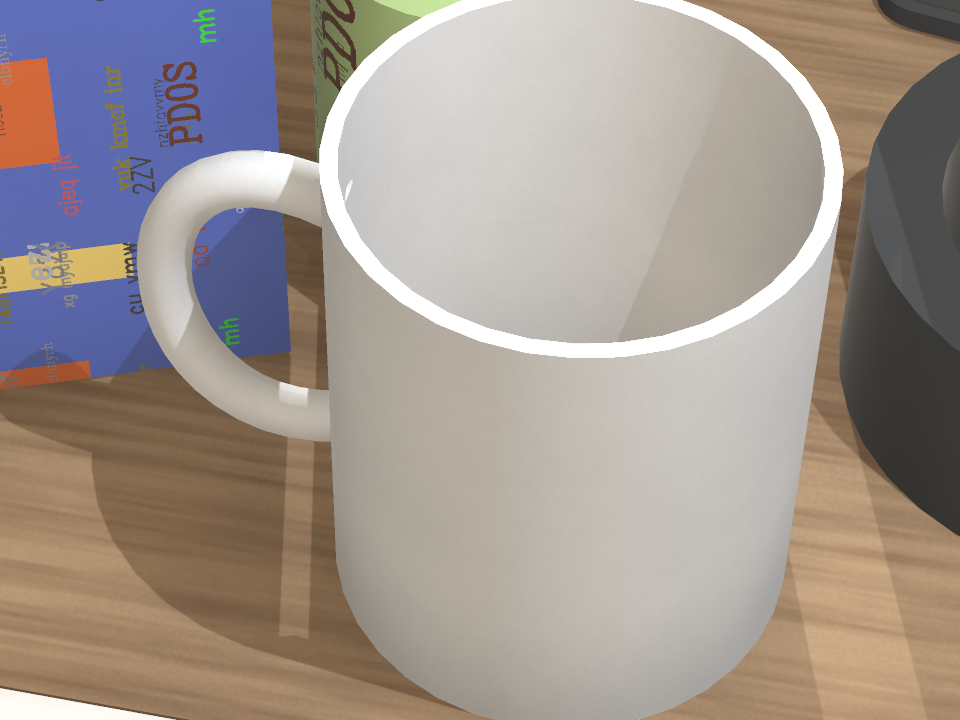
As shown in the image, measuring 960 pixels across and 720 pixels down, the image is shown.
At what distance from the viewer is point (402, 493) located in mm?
497

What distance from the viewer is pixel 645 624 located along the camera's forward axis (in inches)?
20.08

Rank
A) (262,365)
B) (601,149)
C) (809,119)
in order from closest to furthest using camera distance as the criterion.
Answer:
(809,119)
(601,149)
(262,365)

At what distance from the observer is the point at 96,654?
541mm

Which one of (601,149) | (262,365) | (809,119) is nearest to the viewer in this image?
(809,119)

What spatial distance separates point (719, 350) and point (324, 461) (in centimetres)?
13.3

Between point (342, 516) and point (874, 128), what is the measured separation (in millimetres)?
170

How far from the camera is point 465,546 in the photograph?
49.7 centimetres

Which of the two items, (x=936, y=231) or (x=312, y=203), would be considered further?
(x=936, y=231)

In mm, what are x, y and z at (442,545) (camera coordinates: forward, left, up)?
(500, 6, -32)

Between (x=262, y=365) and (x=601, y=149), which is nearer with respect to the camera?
(x=601, y=149)

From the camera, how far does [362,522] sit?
1.701 ft

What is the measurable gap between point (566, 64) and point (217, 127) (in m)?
0.067

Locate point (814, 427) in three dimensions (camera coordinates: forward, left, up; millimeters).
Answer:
(579, -66, -13)

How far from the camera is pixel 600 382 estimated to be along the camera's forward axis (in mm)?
457

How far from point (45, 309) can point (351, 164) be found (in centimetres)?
9.6

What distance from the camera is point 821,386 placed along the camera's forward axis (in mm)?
586

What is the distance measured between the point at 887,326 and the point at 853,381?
0.029m

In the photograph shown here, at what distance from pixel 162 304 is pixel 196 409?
0.190ft

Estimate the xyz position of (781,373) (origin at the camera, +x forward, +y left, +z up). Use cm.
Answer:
(48.0, -5.0, -0.2)

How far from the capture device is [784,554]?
540 mm

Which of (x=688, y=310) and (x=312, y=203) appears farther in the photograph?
(x=688, y=310)

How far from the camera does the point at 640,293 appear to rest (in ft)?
1.842
